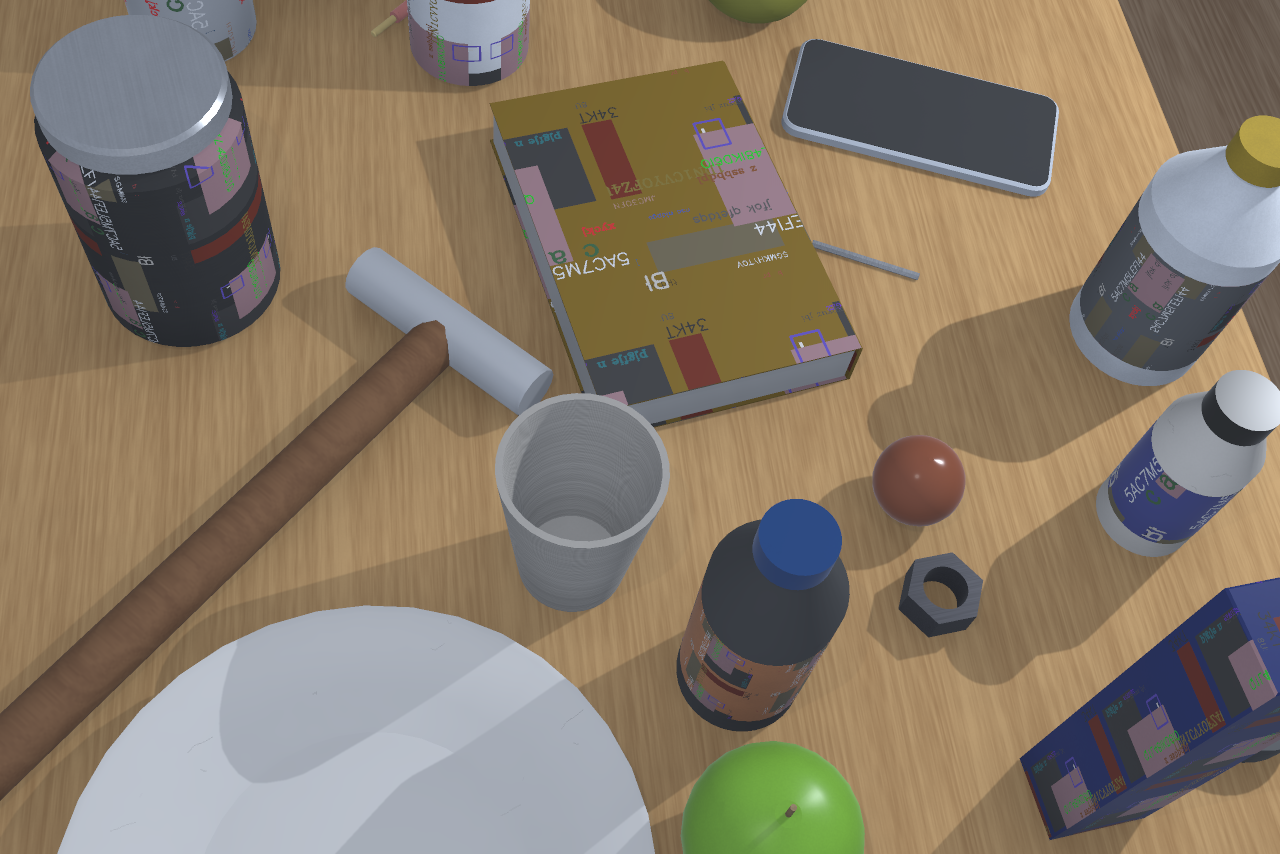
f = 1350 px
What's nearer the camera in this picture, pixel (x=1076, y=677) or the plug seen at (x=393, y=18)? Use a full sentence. Looking at pixel (x=1076, y=677) and the plug seen at (x=393, y=18), the camera sits closer to pixel (x=1076, y=677).
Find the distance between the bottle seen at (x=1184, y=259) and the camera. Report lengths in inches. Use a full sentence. The depth of the bottle seen at (x=1184, y=259) is 24.2in.
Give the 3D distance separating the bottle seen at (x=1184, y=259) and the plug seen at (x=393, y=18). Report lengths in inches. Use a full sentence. A straight line from the bottle seen at (x=1184, y=259) to the plug seen at (x=393, y=18) would be 17.6in long.
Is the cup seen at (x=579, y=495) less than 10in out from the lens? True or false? false
